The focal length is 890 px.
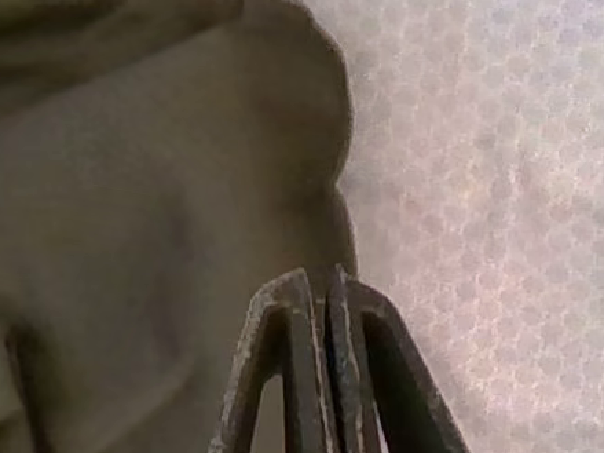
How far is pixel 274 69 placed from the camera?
0.738 feet

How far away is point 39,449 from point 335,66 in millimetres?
133

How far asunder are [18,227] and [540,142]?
0.500 ft

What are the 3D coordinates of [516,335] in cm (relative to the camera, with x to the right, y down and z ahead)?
(6.4, 3.3, 26.9)

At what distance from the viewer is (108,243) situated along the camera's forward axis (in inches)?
9.00

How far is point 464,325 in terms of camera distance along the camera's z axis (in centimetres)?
27.0

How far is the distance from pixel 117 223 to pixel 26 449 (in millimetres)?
70

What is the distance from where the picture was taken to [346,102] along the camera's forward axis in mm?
240

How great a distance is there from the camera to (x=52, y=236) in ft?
0.758

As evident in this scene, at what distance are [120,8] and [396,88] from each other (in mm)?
84

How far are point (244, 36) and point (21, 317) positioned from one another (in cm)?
9.6

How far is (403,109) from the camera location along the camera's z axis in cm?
27.2

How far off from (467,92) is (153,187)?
10.3 cm

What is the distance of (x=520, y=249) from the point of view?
0.888 feet

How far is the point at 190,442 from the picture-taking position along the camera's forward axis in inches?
9.32

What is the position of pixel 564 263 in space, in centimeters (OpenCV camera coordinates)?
(7.8, 1.2, 27.1)

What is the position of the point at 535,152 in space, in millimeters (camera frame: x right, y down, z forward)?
(69, -21, 272)

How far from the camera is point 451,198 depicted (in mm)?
272
